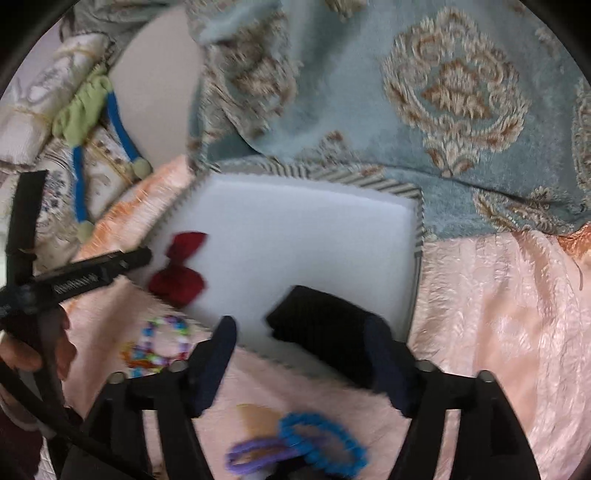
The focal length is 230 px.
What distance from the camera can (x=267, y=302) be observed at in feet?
0.71

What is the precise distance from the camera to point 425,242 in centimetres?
22.6

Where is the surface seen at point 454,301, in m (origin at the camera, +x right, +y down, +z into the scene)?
(0.148, 0.038, 0.177)

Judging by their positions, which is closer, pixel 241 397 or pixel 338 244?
pixel 241 397

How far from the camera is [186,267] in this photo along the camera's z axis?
9.84 inches

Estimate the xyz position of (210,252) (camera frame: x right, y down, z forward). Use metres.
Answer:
(-0.107, -0.012, 0.266)

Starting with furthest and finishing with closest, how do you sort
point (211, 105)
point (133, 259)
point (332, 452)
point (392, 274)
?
point (211, 105) → point (392, 274) → point (133, 259) → point (332, 452)

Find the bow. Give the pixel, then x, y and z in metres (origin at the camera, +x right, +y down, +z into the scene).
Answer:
[181,270], at (-0.138, 0.009, 0.246)

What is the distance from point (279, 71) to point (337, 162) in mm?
186

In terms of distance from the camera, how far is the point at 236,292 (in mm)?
228

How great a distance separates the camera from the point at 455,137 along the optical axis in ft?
0.69

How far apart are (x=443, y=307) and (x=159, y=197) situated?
19.67 inches

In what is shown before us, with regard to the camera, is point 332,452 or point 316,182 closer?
point 332,452

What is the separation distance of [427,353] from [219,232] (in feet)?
0.89

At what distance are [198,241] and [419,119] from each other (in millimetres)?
331

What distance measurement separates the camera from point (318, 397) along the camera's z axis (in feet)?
0.52

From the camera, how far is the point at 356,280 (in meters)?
0.21

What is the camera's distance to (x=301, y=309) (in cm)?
17.9
